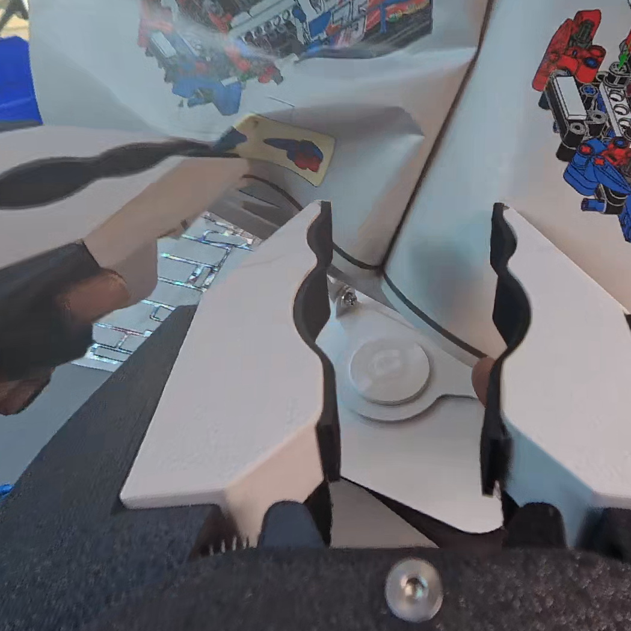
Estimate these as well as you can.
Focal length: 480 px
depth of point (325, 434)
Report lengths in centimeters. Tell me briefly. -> From the viewpoint of this photo, point (325, 434) is 7.5 centimeters away.
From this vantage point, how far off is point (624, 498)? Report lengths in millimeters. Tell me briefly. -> The distance from the camera to point (624, 498) is 59 millimeters.
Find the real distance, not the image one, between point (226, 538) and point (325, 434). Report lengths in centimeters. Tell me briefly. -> The real-world distance between point (226, 538) and point (325, 434) is approximately 1.7 centimeters.
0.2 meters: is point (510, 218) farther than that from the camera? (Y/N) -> N
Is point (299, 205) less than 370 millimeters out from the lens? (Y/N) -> Y
